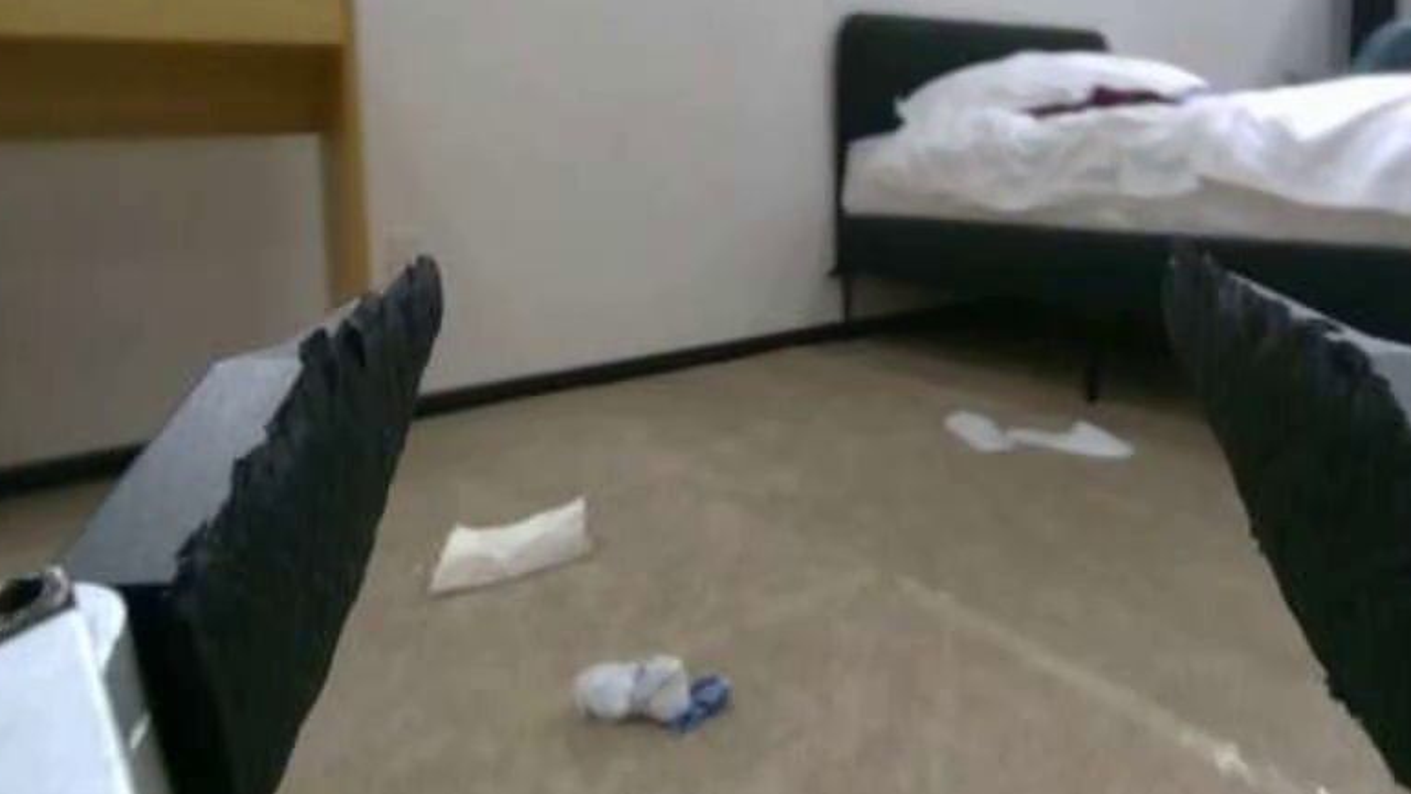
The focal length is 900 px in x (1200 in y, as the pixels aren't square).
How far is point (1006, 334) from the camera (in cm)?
307.9
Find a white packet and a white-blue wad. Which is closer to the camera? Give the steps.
White packet: at (510, 543), depth ≈ 147.7 cm
White-blue wad: at (651, 690), depth ≈ 107.6 cm
Comparison: 107.6 < 147.7
Closer: white-blue wad
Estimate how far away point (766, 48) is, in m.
2.907
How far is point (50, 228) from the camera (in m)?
1.971
